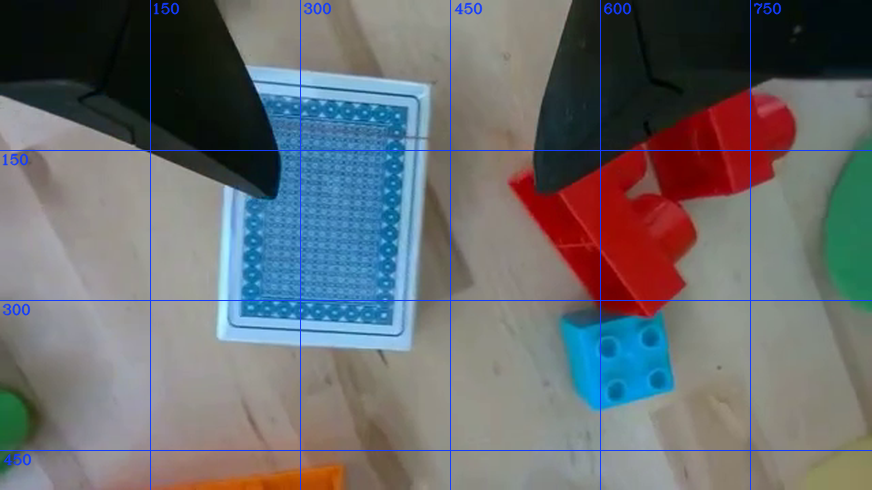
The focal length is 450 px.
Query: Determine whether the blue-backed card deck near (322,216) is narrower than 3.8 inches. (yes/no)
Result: yes
